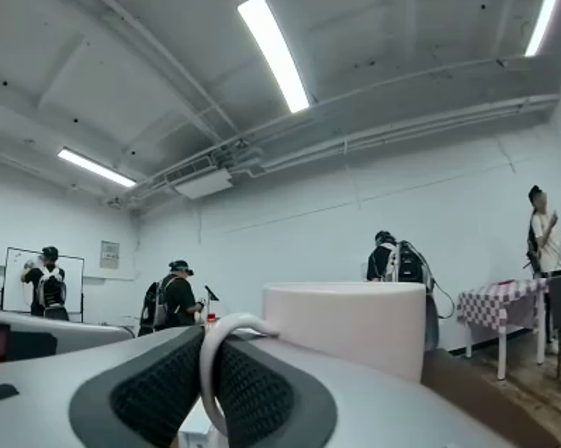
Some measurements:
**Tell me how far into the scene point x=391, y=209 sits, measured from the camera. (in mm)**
2777 millimetres.

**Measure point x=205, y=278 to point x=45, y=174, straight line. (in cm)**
326 centimetres.

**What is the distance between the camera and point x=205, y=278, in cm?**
326 centimetres.

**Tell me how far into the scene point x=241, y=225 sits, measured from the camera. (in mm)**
3341 millimetres.

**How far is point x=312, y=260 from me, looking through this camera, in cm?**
291 centimetres.

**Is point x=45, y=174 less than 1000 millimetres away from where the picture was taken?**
No.

